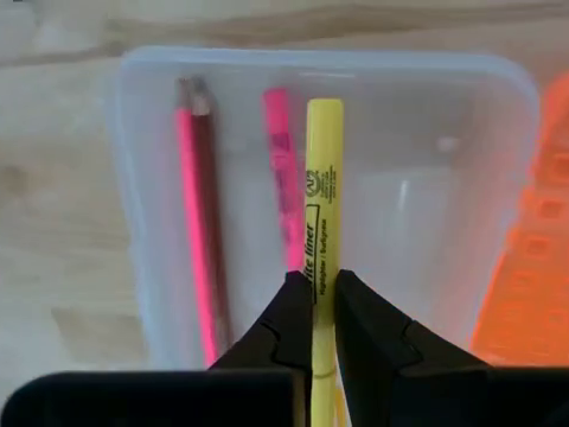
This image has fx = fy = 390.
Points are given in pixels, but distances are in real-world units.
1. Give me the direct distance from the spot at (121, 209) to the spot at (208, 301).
0.064 m
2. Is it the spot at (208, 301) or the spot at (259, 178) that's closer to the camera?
the spot at (259, 178)
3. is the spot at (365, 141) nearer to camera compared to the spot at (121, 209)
yes
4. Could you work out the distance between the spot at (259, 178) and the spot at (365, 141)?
0.047 m
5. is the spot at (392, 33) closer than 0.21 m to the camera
yes
